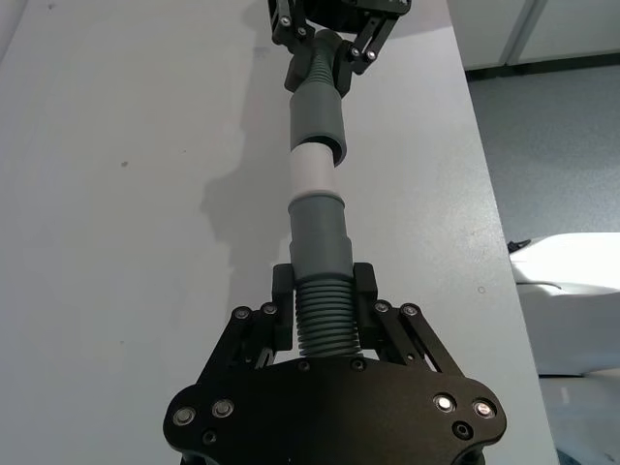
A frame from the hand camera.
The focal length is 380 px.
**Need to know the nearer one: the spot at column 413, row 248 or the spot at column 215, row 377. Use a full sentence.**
Looking at the spot at column 413, row 248 and the spot at column 215, row 377, the camera sits closer to the spot at column 215, row 377.

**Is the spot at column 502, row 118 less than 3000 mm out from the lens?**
Yep.

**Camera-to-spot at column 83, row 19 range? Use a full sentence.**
The spot at column 83, row 19 is at a depth of 417 mm.

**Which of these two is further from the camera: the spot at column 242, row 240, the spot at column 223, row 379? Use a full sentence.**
When the spot at column 242, row 240 and the spot at column 223, row 379 are compared by camera distance, the farther is the spot at column 242, row 240.

